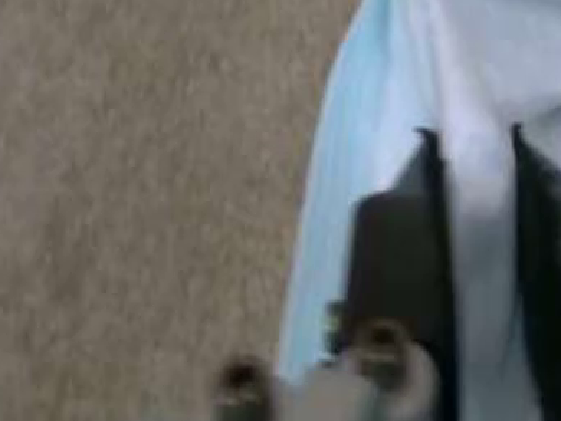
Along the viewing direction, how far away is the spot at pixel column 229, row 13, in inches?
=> 7.1
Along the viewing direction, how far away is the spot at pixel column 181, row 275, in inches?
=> 7.0
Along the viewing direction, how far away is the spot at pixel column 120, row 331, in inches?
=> 7.2
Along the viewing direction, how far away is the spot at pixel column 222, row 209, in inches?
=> 6.8
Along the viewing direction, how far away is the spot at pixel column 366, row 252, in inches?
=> 4.0
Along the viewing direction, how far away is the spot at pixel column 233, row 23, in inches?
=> 7.0
